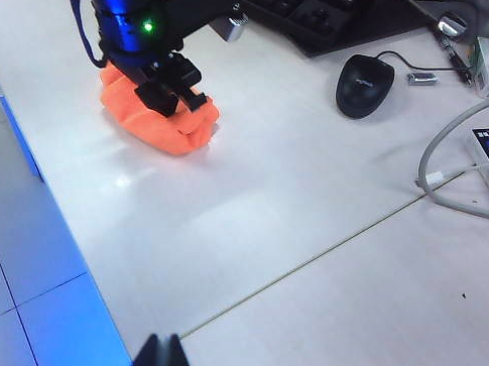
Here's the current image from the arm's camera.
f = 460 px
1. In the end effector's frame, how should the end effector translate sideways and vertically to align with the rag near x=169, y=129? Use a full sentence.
The alignment correction needed for the rag near x=169, y=129 in the tool frame is 1.4 inches left and 5.5 inches down.
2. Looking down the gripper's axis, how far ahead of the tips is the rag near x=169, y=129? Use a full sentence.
For the fingertips to be even with the rag near x=169, y=129, the arm must advance 14.2 inches.
